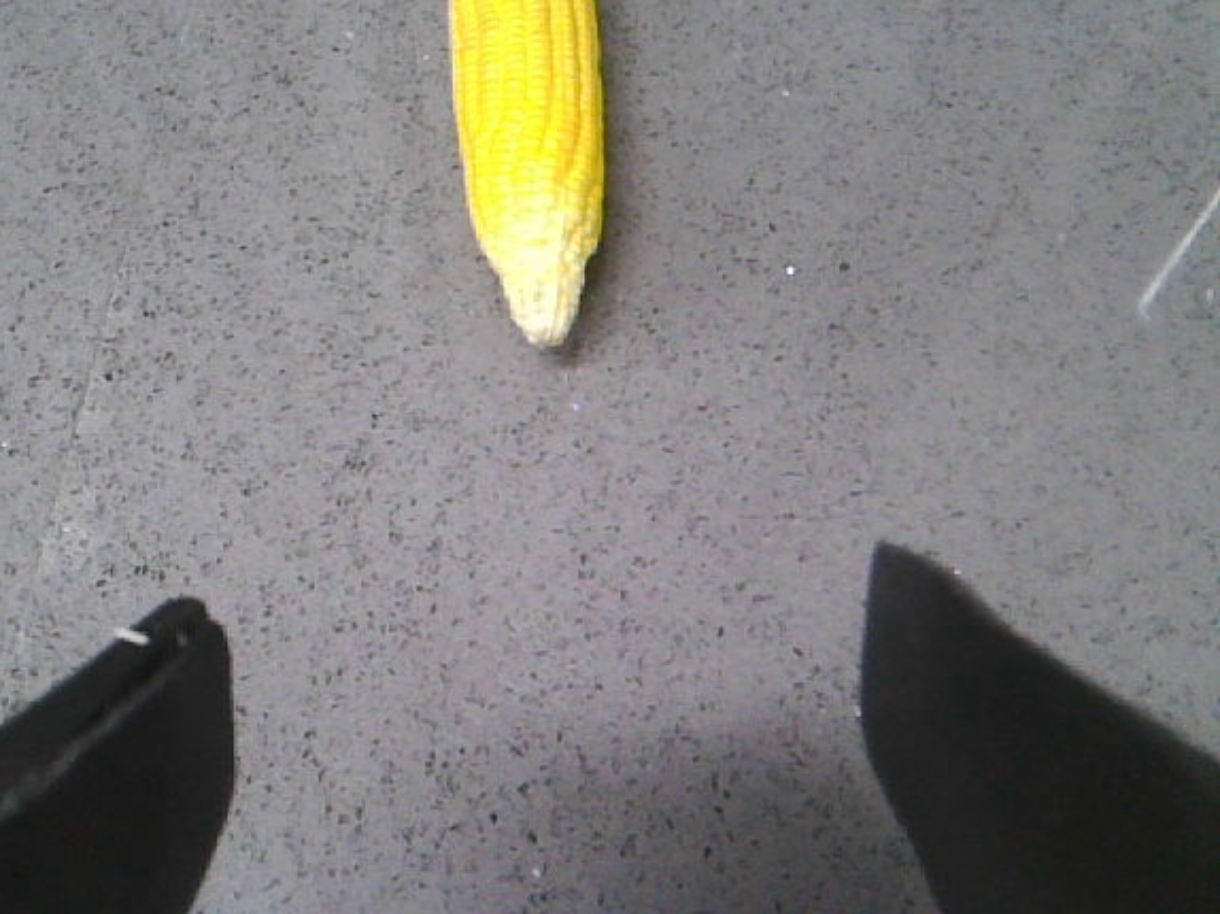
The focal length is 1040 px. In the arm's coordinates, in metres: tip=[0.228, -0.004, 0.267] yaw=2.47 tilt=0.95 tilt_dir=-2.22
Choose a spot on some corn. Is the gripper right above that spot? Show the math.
Corn: pixel (523, 1)
Going straight down, the gripper lands at: (580, 889)
Gap right in the picture: about -0.010 m
Gap up in the picture: about 0.255 m
Picture right, in the arm's axes = (cos(yaw), sin(yaw)) = (cos(2.47), sin(2.47)) = (-0.783, 0.622)
Picture up, in the arm's axes = (-sin(yaw), cos(yaw)) = (-0.622, -0.783)
Move = gap right * picture right + gap up * picture up = -0.010 * (-0.783, 0.622) + 0.255 * (-0.622, -0.783) = (-0.151, -0.206) m
New position = tip + move = (0.228, -0.004) + (-0.151, -0.206) = (0.077, -0.210) m
Length of the move = sqrt((-0.151)^2 + (-0.206)^2) = 0.255 m
Lined up (within 0.02 m)? 0.255 >= 0.02, so no
